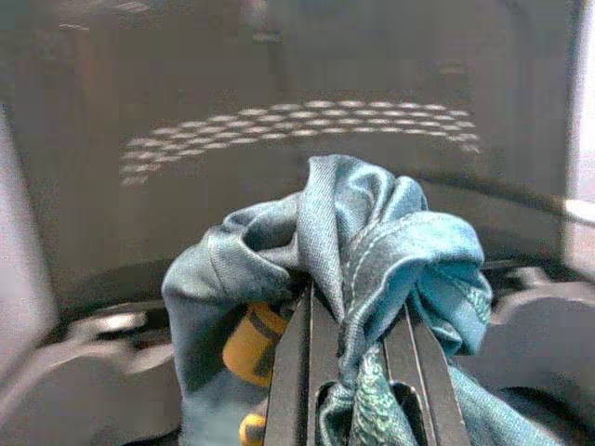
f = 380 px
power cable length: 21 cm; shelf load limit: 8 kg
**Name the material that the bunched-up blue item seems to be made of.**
Denim-like fabric

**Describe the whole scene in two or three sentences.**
A dark gripper is holding a bunched-up piece of blue, denim-like fabric with a yellow-orange patch showing near its left side. Behind it is a blurry, dark grey surface with a curved band of small, light holes or dots. Pale grey shapes are visible along the lower left and right.

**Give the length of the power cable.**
21 cm

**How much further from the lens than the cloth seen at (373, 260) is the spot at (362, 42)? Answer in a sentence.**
With the cloth seen at (373, 260) set to zero depth, the spot at (362, 42) sits at 0.171 m.

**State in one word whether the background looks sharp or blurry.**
Blurry

